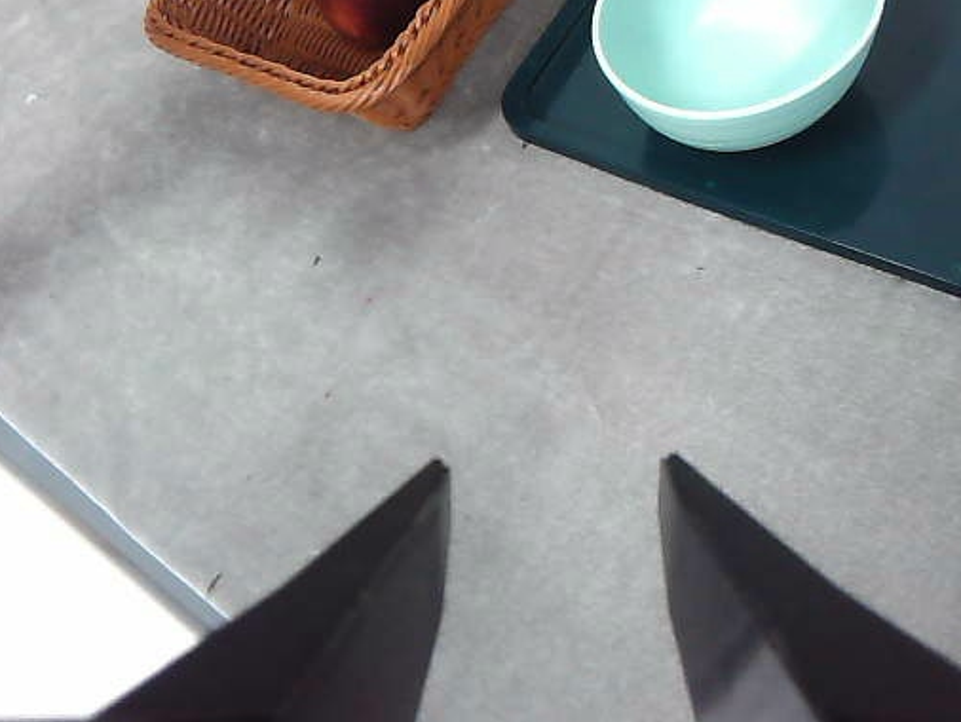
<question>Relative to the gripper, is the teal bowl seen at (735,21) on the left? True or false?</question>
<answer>False</answer>
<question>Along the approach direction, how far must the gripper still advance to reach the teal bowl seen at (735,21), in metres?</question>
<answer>About 0.321 metres</answer>
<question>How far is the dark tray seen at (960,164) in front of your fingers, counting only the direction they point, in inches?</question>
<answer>About 9.5 inches</answer>
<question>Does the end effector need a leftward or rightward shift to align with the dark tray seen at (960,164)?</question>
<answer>Right</answer>
